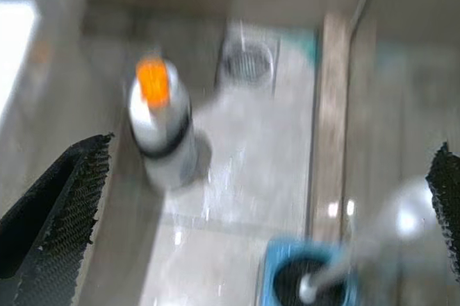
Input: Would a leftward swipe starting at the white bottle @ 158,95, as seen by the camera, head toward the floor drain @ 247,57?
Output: no
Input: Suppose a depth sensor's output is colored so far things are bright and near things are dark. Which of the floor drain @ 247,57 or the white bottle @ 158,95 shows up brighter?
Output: the floor drain
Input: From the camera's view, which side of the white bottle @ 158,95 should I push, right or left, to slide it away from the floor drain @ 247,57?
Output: right
